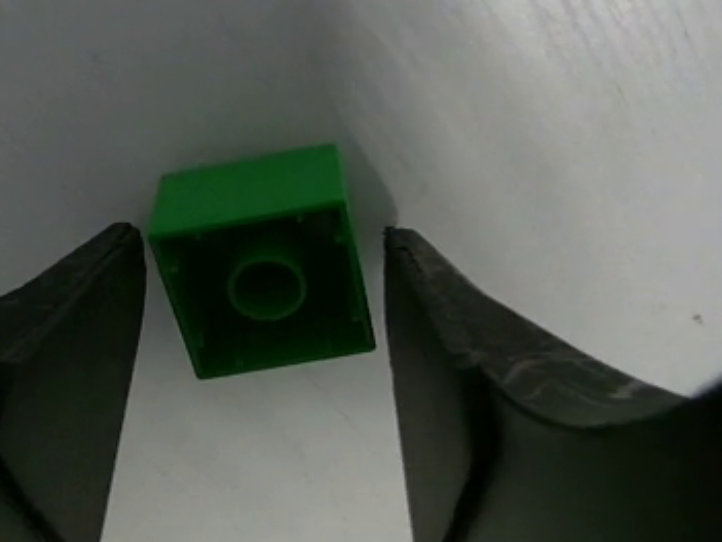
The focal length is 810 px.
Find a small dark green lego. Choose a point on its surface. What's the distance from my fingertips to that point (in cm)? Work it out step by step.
Where the fingertips would meet: at (260, 245), depth ≈ 14.9 cm
Small dark green lego: at (252, 238), depth ≈ 13.6 cm
Forward = object depth - fingertip depth = 13.6 - 14.9 = -1.3 cm
Right of the fingertips ≈ -0.1 cm
Down from the fingertips ≈ -0.3 cm
Distance = √(forward² + right² + down²) = √((-1.3)² + (-0.1)² + (-0.3)²) = 1.3 cm
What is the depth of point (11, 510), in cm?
8.1
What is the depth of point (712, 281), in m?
0.163
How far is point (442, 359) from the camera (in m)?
0.087
